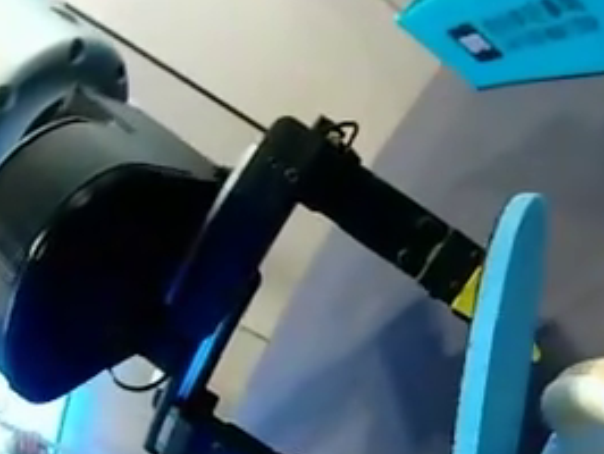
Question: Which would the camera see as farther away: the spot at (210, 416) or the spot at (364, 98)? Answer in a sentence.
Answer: The farther one is the spot at (364, 98).

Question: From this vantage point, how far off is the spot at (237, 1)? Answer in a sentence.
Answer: I'd estimate 1.54 m.

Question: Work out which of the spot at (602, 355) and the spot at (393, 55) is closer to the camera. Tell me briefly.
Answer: Should be the spot at (602, 355).

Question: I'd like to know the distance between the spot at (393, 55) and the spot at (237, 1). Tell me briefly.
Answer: 0.63 m

